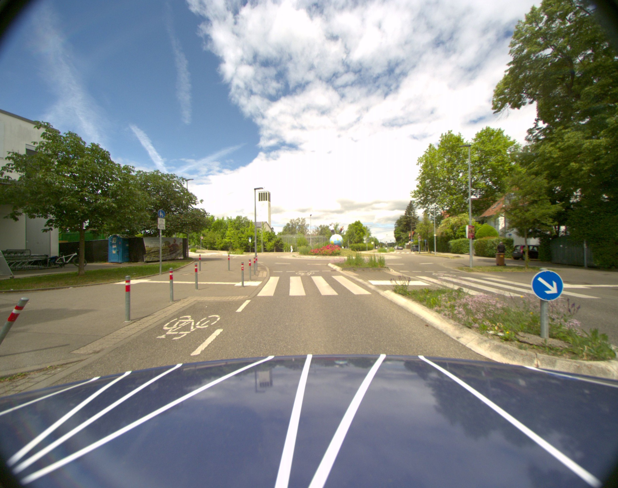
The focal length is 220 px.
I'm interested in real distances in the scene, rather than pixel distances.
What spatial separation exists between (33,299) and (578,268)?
1053 inches

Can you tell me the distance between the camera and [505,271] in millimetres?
13001

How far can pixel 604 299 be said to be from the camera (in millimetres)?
6507

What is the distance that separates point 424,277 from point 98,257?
23938 mm

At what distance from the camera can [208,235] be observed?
155ft

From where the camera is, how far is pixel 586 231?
1267 cm

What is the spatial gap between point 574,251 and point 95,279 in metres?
27.9

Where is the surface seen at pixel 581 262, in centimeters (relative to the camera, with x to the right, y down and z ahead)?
(1740, 104, 1394)

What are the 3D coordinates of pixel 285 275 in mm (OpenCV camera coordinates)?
(-1342, 1580, 11922)

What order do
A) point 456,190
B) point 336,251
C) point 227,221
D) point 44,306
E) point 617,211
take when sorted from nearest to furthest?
point 44,306
point 617,211
point 336,251
point 456,190
point 227,221

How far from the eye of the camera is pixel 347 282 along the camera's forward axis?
9.60 m

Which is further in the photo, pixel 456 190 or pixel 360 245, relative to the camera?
pixel 360 245

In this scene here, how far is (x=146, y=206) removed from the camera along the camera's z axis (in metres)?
11.6

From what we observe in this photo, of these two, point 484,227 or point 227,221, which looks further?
point 227,221

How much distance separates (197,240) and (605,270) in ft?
195

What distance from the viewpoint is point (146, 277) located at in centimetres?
1076

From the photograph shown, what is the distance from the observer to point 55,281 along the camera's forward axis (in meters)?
9.62

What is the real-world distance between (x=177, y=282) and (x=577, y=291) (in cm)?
1533

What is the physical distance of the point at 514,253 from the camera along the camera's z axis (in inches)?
839

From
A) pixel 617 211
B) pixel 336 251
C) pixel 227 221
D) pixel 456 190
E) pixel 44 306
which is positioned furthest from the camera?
pixel 227 221

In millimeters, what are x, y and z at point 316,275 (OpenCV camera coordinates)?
(331, 1556, 11702)

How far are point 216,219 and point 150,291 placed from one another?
5092 centimetres

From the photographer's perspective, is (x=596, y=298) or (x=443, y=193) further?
(x=443, y=193)
